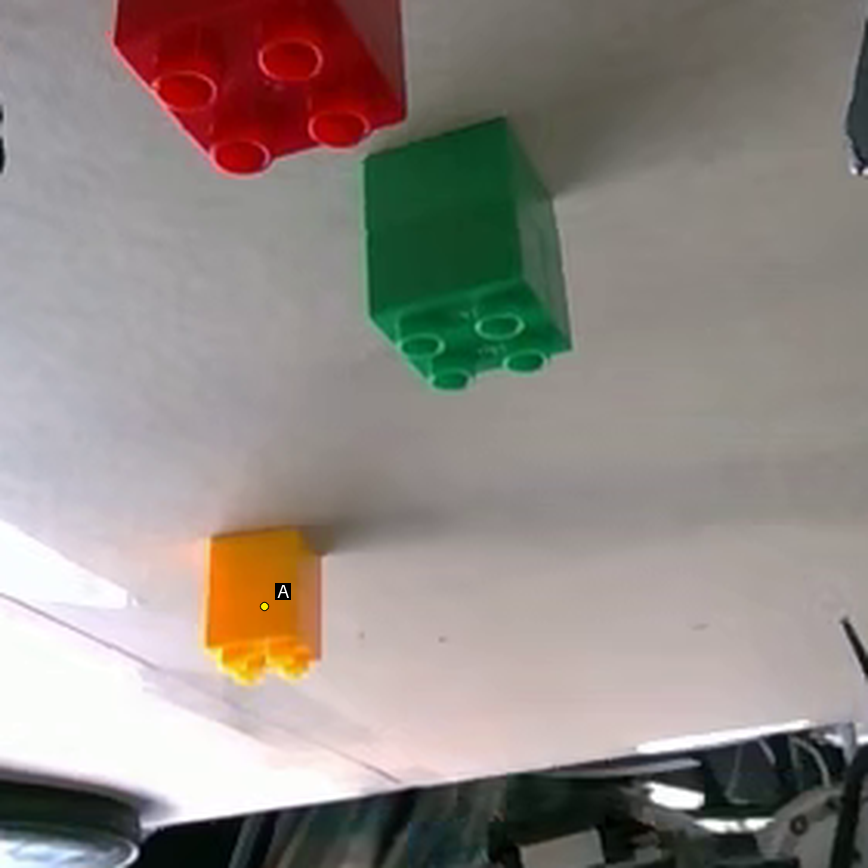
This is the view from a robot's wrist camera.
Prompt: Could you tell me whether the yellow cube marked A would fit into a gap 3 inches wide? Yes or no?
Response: yes

